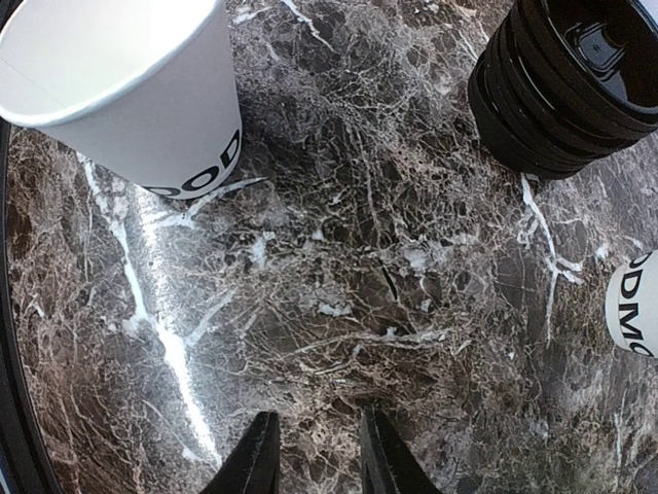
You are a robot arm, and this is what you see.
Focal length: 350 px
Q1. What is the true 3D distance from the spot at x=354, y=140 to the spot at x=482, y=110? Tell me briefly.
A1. Approximately 2.9 inches.

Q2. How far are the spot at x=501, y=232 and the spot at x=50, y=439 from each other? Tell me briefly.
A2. Roughly 11.6 inches.

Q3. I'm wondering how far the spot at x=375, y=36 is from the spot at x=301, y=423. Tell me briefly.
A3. roughly 9.2 inches

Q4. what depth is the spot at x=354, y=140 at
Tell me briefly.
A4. The depth is 7.4 inches.

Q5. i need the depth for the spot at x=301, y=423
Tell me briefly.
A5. About 6.3 inches from the camera.

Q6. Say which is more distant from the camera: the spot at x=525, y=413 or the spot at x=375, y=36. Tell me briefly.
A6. The more distant is the spot at x=375, y=36.

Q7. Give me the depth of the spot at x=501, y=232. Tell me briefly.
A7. That's 7.1 inches.

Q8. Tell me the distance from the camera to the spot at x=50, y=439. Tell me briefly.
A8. I'd say 5.9 inches.

